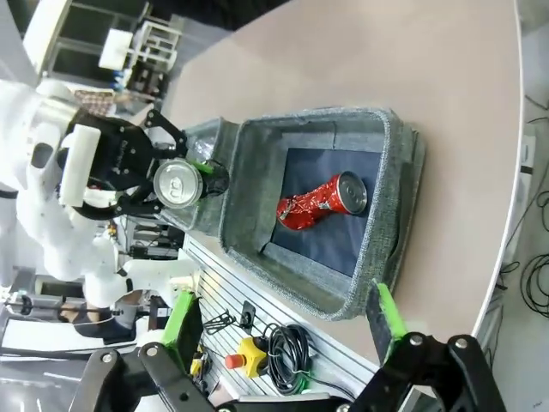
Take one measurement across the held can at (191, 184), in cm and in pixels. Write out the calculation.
Physical size ≈ 4.7 cm
Edges: (191, 163), (191, 205)
Size in pixels = 205 - 163 = 42 px
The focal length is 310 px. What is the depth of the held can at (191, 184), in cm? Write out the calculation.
Distance from the camera = focal length * physical size / size in pixels = 310 * 4.7 / 42 = 34.7 cm
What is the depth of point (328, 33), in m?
0.477
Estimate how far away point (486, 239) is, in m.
0.256
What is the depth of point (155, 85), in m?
5.109
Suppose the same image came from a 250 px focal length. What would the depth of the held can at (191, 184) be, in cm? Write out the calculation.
Distance from the camera = focal length * physical size / size in pixels = 250 * 4.7 / 42 = 28.0 cm
